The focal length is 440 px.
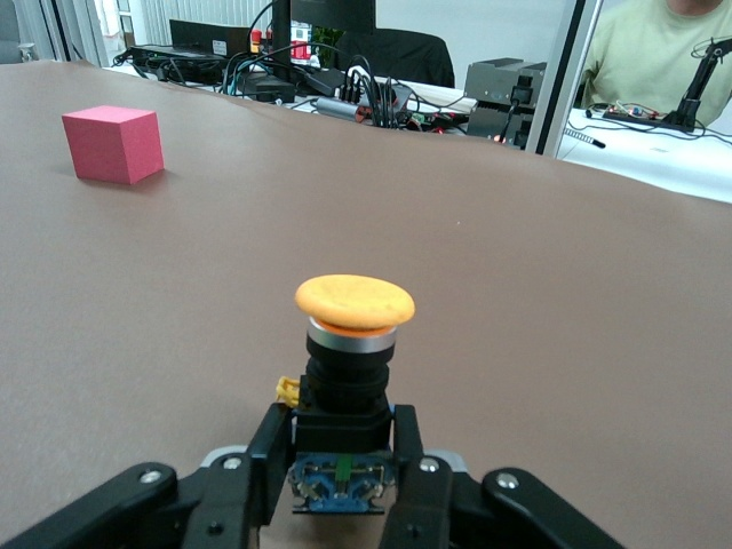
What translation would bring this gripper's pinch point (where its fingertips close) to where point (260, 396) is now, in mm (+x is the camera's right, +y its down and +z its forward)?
(-42, -6, 48)

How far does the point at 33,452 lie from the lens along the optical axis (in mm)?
177

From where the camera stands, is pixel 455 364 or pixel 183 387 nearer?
pixel 183 387

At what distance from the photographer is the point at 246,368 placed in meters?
0.23

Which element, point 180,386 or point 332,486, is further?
point 180,386

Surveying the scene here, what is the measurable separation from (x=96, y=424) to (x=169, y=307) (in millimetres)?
91

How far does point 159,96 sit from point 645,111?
3.669 feet

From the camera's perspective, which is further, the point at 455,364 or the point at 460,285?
the point at 460,285

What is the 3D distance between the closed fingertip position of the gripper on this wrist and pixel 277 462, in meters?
0.03

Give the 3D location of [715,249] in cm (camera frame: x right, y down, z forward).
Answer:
(32.6, -2.8, 41.4)

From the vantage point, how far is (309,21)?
1054 millimetres

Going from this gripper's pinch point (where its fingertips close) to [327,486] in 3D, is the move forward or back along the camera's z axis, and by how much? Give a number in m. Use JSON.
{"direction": "back", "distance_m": 0.020}

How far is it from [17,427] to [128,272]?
0.13m

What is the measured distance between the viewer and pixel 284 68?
1053 mm

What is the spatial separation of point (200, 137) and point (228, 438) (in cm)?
51.7

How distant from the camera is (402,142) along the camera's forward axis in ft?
2.18

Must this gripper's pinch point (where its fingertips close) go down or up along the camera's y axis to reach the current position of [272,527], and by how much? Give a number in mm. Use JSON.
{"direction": "down", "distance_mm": 28}

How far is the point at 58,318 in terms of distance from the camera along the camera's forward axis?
0.25 m

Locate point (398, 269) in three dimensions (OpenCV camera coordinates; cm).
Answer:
(2.2, -0.8, 33.1)

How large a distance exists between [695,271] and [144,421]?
0.42 metres

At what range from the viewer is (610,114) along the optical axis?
1095 millimetres

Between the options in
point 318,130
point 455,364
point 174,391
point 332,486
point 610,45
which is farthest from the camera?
point 610,45

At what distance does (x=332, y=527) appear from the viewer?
0.530 feet

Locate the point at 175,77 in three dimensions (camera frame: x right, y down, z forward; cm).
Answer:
(-44.4, -46.3, 100.6)

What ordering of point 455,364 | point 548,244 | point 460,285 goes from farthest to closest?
1. point 548,244
2. point 460,285
3. point 455,364

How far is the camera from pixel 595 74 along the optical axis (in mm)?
1273

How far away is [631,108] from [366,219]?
1.05 m
